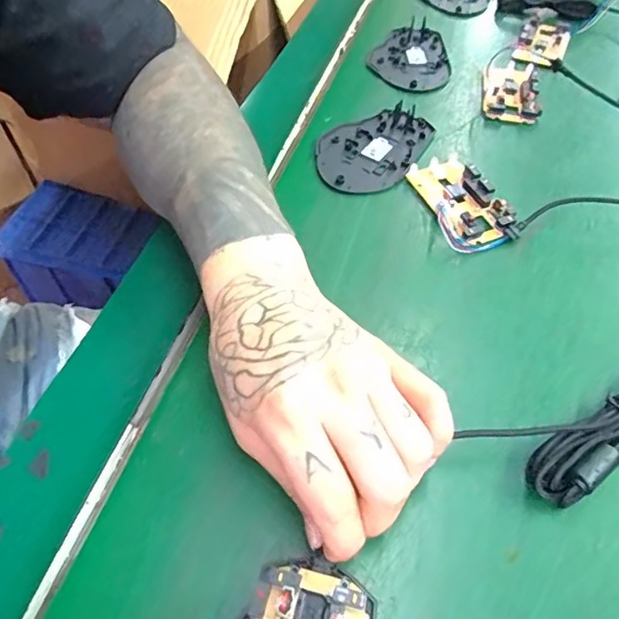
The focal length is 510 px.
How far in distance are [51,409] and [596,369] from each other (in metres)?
0.293

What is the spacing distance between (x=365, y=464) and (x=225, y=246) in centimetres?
12.6

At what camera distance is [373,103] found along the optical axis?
1.429 feet

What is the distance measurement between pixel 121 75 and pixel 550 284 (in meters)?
0.302

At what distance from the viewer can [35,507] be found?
0.231 m

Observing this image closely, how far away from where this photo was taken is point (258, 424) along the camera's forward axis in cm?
20.7

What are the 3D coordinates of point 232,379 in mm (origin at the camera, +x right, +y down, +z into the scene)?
(-33, 30, 217)

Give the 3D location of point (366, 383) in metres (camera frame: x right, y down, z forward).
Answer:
(0.023, 0.030, 0.210)

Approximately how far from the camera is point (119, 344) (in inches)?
11.47

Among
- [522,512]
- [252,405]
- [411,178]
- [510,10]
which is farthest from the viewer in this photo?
[510,10]

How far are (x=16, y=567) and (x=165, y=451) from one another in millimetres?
75

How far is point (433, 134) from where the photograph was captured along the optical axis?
0.410 metres

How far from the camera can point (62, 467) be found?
0.794 feet

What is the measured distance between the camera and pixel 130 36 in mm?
317

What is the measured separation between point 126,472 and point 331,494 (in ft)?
0.365

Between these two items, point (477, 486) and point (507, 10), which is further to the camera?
point (507, 10)

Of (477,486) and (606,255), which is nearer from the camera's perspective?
(477,486)

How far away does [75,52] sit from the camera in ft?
0.969

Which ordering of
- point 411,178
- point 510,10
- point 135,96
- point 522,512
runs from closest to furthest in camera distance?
1. point 522,512
2. point 135,96
3. point 411,178
4. point 510,10

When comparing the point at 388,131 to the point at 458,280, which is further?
the point at 388,131

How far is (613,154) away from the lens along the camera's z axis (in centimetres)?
40.4

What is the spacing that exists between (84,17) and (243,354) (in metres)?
0.221

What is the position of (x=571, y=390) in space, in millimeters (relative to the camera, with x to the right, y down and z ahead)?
(144, 45, 282)
